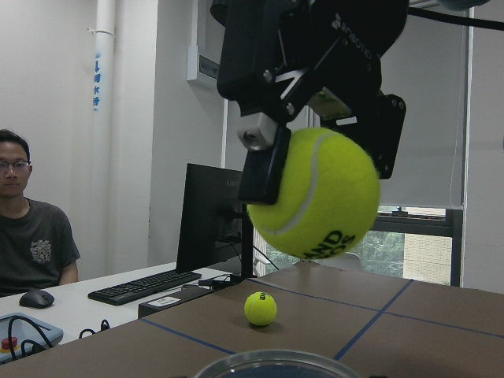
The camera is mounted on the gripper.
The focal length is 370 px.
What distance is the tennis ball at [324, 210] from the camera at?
Looks like 17.7 centimetres.
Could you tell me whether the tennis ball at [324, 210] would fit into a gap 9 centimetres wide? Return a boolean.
True
